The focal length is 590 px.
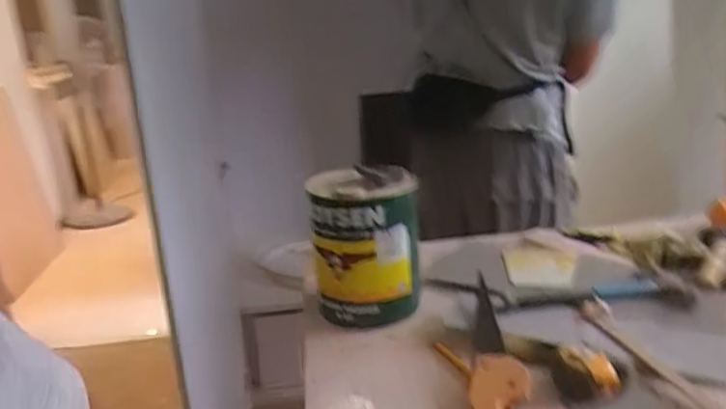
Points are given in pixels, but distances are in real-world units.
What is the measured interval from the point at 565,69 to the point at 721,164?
1.327 metres

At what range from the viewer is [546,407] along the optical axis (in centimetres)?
65.4

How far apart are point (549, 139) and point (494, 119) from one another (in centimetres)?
12.9

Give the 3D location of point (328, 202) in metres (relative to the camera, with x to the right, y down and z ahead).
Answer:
(-0.047, -0.003, 0.807)

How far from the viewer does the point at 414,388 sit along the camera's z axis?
0.720 meters

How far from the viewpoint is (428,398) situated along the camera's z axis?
27.52 inches

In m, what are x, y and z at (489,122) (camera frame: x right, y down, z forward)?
(0.289, -0.188, 1.337)

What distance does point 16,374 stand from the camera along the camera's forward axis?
0.218 metres

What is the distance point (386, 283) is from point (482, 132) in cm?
67.2

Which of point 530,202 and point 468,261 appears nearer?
point 468,261

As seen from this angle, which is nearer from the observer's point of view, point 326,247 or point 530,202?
point 326,247

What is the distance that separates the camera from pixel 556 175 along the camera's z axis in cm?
132.0

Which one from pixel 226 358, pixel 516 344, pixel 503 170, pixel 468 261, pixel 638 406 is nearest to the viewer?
pixel 638 406

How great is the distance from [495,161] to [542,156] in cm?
15.0

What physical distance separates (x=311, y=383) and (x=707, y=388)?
0.455 metres

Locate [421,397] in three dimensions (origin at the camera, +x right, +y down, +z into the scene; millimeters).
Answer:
(70, 232, 702)

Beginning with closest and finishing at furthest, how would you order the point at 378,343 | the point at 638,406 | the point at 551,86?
the point at 638,406
the point at 378,343
the point at 551,86

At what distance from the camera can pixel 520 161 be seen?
4.489ft

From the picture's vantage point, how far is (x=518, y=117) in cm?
129.6

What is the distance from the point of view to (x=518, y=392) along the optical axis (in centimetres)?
65.6

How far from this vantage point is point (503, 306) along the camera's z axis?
33.15 inches

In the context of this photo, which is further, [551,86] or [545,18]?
[551,86]

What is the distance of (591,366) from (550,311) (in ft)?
0.498
